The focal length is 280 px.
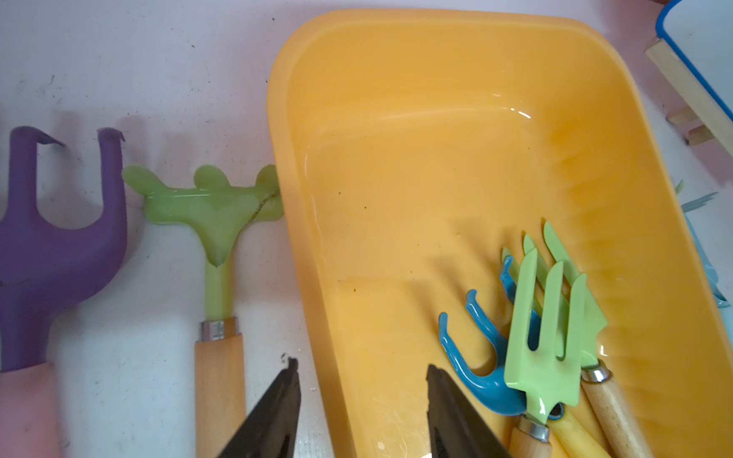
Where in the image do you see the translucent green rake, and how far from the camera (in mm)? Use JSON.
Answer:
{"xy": [214, 214], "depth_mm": 154}

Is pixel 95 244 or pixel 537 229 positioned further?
pixel 537 229

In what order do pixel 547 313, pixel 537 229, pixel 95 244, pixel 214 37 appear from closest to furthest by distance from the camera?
pixel 95 244, pixel 214 37, pixel 547 313, pixel 537 229

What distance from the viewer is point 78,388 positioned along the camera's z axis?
0.432 ft

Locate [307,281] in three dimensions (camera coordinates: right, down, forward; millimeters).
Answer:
(-24, 19, 111)

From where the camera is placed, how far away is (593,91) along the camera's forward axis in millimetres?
202

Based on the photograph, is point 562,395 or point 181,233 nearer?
point 181,233

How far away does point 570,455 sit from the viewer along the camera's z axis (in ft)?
0.67

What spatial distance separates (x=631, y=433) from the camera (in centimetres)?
20.9

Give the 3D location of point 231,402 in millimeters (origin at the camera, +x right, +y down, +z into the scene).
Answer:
(-65, 78, 134)

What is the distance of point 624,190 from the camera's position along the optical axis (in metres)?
0.21

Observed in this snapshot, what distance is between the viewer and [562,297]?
219 mm

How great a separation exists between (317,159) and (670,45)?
0.37 m

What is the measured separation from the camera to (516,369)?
0.18 m

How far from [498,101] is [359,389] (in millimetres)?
226

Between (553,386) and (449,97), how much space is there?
20.3cm

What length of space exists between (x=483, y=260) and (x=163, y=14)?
0.26 meters

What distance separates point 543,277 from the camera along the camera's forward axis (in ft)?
0.73

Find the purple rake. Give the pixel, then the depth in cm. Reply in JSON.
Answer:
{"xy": [36, 248], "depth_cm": 11.8}
